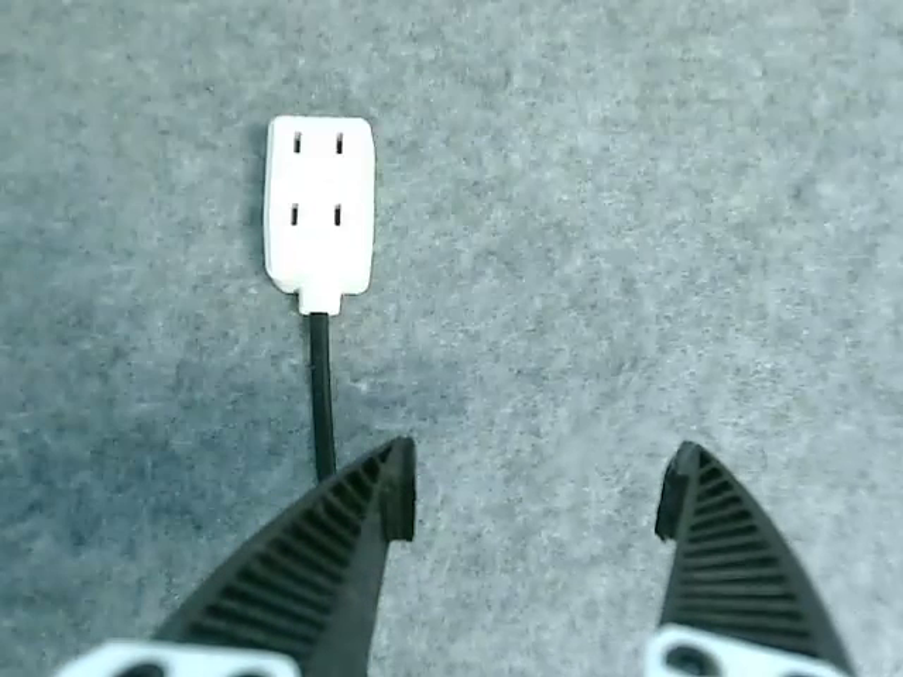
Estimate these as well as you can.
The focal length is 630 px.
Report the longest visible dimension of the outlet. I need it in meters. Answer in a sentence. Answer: I'd say 0.055 m.
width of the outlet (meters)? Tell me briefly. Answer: roughly 0.030 m
